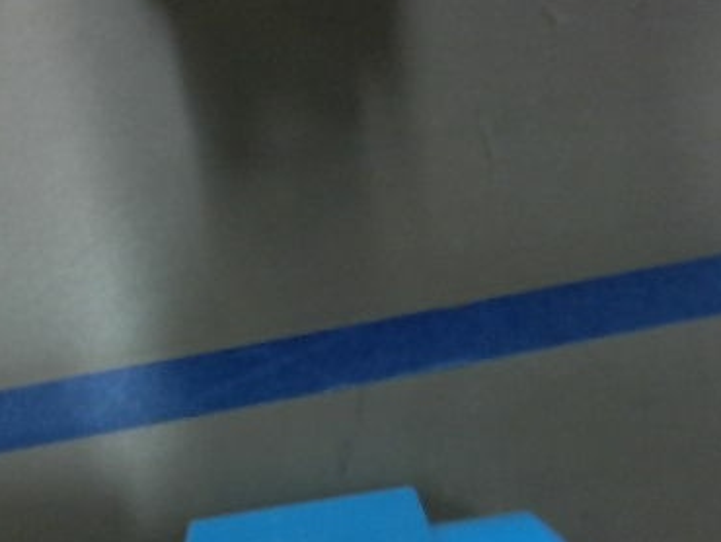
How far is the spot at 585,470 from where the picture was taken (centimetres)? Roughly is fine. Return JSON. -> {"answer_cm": 16}
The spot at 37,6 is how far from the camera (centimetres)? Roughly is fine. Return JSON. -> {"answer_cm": 14}
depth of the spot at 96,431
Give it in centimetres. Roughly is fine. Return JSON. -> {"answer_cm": 16}
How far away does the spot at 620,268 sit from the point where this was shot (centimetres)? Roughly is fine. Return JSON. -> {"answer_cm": 15}
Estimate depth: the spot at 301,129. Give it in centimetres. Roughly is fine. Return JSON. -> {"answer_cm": 15}
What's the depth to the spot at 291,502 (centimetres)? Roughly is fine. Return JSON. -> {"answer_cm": 16}
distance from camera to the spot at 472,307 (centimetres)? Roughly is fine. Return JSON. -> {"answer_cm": 15}
